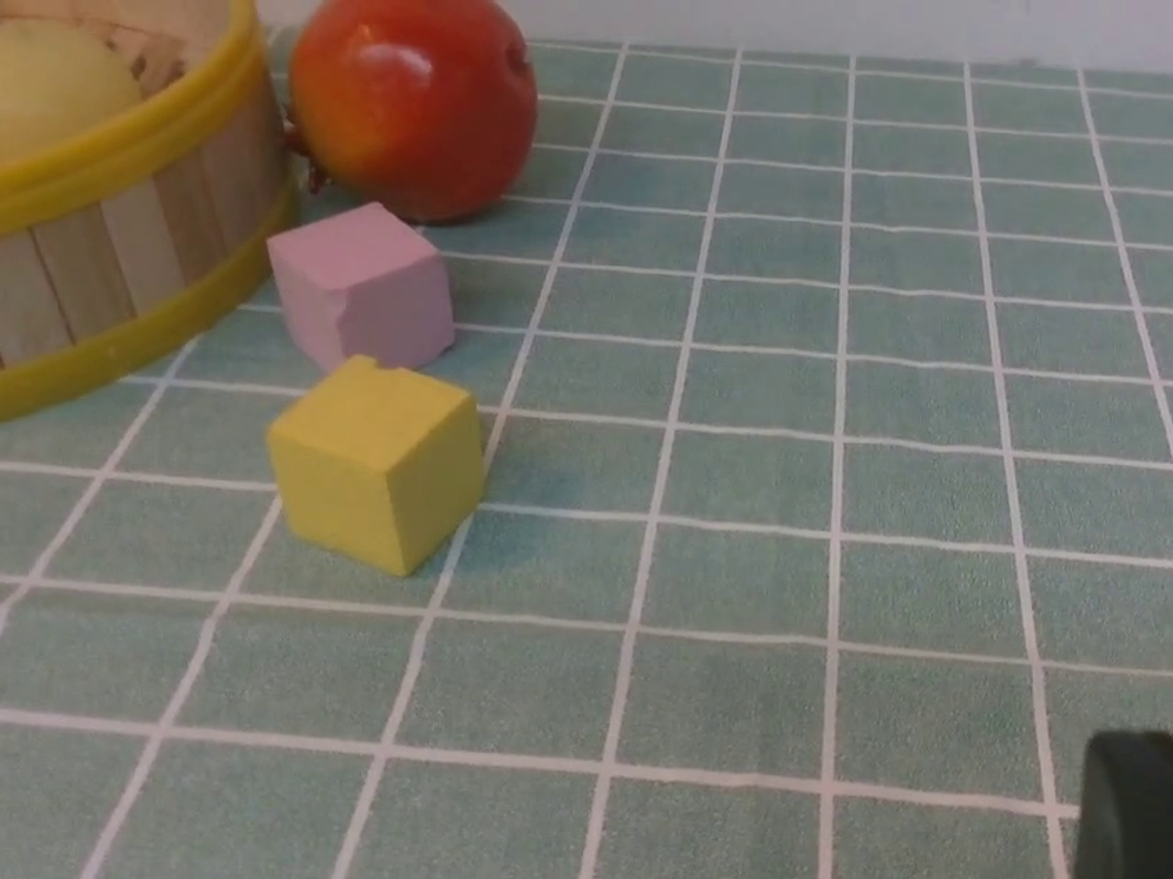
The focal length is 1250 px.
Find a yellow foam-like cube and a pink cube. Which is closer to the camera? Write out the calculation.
Yellow foam-like cube: pixel (374, 440), depth ≈ 29.3 cm
Pink cube: pixel (356, 265), depth ≈ 34.7 cm
Compare the depths: 29.3 < 34.7
Answer: yellow foam-like cube
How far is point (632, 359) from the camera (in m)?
0.380
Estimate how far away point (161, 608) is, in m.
0.299
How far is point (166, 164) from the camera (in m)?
0.346
